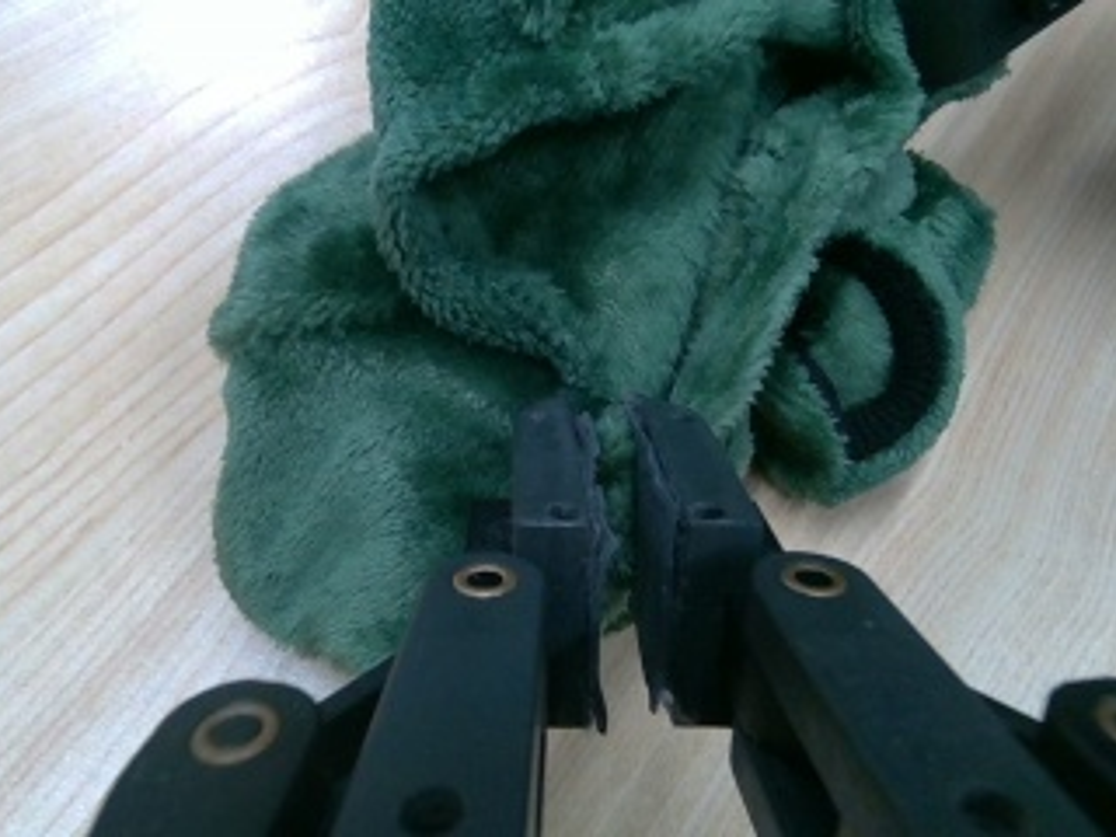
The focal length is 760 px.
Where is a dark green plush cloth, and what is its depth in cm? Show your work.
Position in the image: (632, 214)
Edge pixels: (210, 333), (960, 333)
Span in the image = 960 - 210 = 750 px
Real span: about 14.0 cm
Depth = focal length * real span / span in the image = 760 * 14.0 / 750 = 14.2 cm
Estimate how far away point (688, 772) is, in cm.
13.9
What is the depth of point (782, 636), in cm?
6.2
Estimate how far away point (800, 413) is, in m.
0.146
